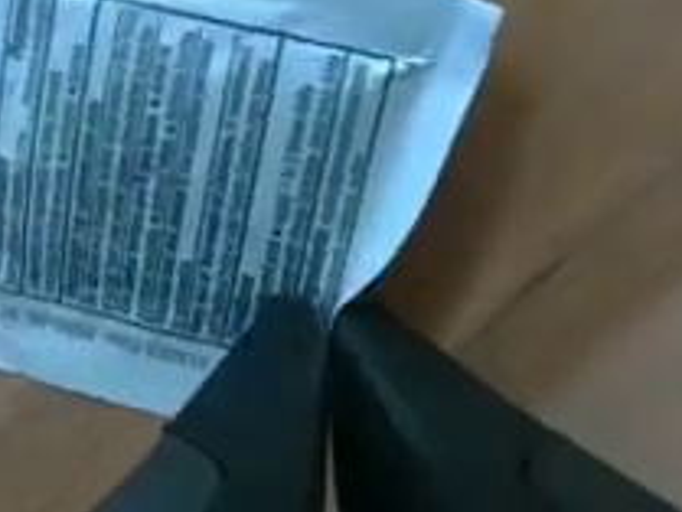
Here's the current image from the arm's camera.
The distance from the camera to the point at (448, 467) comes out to 7.0 centimeters.
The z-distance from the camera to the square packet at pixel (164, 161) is 8.6 centimeters.
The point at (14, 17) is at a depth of 8.4 centimeters.
